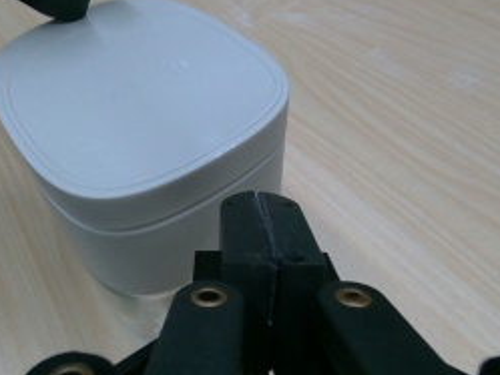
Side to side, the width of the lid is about 72 mm.
